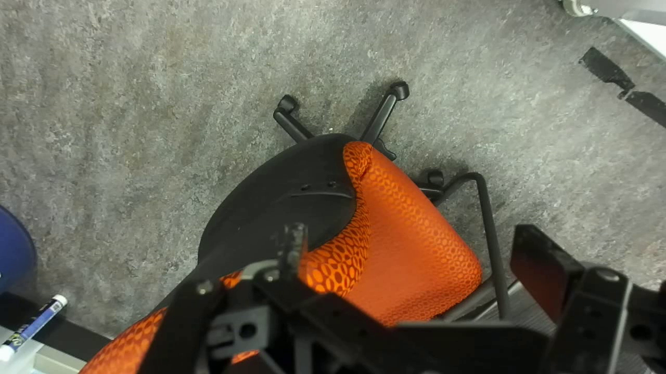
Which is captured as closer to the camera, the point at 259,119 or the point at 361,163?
the point at 361,163

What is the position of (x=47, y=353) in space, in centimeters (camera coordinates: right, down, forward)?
(-118.8, 68.7, 158.3)

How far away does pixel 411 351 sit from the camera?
76mm

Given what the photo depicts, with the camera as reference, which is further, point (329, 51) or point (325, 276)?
point (329, 51)

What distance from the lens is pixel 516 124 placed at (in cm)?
112.8

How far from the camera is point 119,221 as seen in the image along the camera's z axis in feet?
4.790

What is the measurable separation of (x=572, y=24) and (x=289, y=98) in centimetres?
78.4

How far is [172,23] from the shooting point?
110.6 centimetres

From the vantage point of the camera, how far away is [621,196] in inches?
47.85

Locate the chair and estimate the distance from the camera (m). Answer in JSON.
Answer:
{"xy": [406, 228], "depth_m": 0.795}

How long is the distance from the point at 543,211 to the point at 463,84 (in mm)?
524

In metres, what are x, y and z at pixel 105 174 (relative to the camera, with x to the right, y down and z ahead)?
(-0.824, -0.049, 1.374)

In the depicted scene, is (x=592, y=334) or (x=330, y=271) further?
(x=330, y=271)

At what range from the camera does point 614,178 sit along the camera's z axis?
3.912 ft

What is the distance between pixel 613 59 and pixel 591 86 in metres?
0.079

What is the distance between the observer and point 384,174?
0.719 meters

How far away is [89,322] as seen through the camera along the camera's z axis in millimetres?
1746

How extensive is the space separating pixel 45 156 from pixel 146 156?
398 mm
